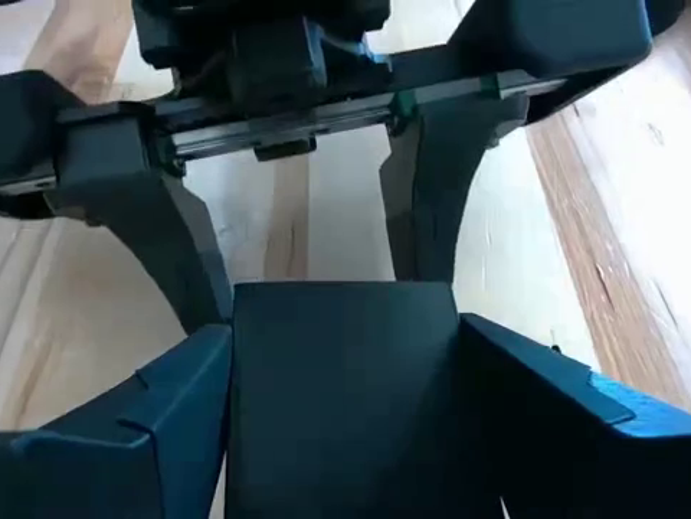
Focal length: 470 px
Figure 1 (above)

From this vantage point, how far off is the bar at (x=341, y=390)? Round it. 3 inches, roughly.
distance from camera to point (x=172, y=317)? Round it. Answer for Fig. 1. Around 6 inches.
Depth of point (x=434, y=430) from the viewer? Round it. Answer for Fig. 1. The depth is 3 inches.
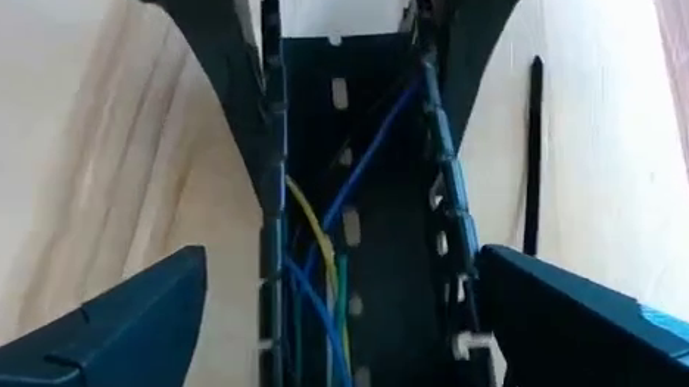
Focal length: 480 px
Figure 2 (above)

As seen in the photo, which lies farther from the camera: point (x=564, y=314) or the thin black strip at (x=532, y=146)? I'd go with the thin black strip at (x=532, y=146).
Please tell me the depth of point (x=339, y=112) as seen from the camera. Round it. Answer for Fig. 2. Around 6 inches.
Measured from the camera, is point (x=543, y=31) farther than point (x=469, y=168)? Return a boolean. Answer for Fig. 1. False
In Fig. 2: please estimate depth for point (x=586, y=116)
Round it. The depth is 7 inches.
